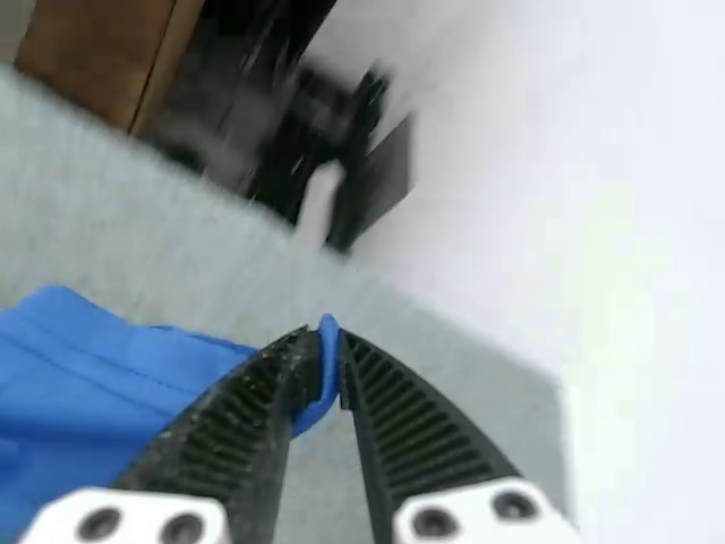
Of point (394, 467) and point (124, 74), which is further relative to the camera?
point (124, 74)

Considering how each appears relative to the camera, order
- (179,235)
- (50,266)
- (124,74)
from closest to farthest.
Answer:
(50,266)
(179,235)
(124,74)

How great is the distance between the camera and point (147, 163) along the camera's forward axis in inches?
17.32

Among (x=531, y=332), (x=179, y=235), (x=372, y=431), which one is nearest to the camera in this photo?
(x=372, y=431)

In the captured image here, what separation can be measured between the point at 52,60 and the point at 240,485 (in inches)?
43.40

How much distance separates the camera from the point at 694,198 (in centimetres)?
49.5

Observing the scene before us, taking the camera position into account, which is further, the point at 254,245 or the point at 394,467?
the point at 254,245

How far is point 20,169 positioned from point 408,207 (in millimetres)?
701

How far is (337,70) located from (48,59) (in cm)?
68.2

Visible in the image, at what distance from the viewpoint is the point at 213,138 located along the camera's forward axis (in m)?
1.39

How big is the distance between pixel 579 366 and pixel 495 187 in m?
0.33

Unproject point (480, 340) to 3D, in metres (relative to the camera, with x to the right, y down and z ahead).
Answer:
(0.128, 0.078, 0.528)

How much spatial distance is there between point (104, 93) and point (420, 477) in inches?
43.32

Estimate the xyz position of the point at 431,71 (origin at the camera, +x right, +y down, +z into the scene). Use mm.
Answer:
(170, -434, 1164)

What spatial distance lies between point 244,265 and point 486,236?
1.394 ft

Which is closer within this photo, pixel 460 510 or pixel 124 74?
pixel 460 510

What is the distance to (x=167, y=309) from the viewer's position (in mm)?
387

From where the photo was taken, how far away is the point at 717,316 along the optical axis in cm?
43.5

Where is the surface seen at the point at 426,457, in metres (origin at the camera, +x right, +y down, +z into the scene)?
(0.012, 0.034, 0.091)

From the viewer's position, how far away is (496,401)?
0.48 m

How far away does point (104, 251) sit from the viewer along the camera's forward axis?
38.5cm

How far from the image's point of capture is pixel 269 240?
46.4cm

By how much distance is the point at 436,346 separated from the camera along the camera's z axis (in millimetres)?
500
